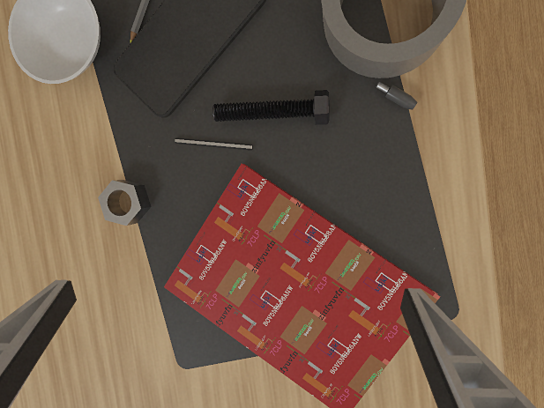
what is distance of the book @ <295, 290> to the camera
353 millimeters
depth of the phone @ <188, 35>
353 millimeters
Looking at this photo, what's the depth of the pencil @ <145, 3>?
360 millimeters
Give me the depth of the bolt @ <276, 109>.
335 millimeters
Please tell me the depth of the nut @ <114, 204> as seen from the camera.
376 millimeters
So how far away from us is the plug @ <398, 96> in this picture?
325 millimeters
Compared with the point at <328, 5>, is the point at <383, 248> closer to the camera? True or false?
false
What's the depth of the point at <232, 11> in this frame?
345 millimeters
